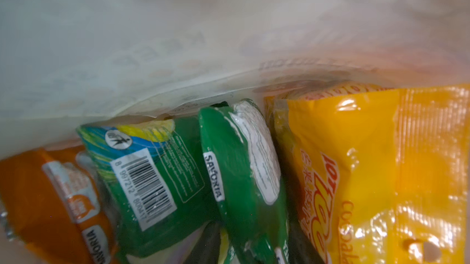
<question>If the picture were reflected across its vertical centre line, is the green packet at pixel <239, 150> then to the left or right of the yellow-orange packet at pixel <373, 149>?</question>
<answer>right</answer>
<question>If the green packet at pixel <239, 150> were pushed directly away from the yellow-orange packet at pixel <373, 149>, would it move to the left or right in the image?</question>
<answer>left</answer>
